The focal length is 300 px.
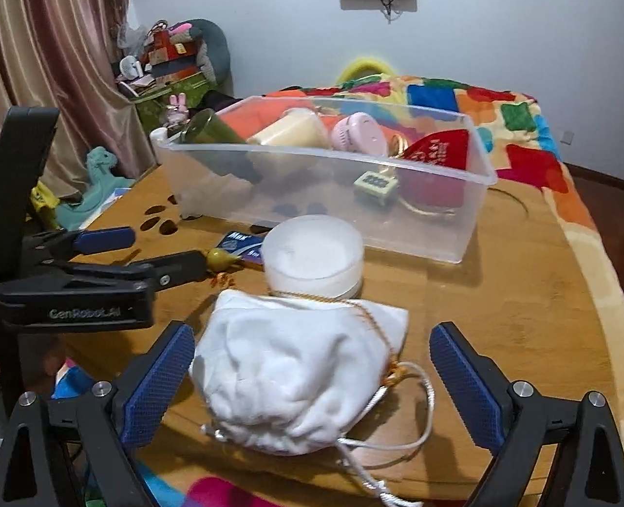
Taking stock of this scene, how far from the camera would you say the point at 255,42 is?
151.5 cm

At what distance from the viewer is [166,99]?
57.16 inches

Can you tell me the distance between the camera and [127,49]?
143.4 centimetres

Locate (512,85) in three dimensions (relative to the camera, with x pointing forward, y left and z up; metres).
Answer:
(1.242, -1.156, 0.950)

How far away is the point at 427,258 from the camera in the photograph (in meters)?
0.22

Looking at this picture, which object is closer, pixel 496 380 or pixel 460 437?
pixel 496 380

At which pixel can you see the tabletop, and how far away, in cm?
[535, 291], 18.4 cm

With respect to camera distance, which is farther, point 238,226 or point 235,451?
point 238,226

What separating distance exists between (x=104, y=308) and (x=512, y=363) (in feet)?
0.72

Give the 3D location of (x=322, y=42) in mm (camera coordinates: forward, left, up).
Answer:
(1433, -65, 1220)

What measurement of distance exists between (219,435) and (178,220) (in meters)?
0.21

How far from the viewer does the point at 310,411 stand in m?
0.10

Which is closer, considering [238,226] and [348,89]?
[238,226]

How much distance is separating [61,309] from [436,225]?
0.22 meters

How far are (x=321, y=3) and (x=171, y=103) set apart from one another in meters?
1.03

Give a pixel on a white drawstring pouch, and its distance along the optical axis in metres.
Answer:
(296, 378), 0.097 metres

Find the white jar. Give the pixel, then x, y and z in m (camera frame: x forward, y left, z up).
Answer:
[313, 259], at (0.177, -0.001, -0.003)

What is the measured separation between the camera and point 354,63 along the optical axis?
1472 millimetres

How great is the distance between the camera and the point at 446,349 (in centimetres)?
9.4

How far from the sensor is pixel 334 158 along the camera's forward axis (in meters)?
0.18
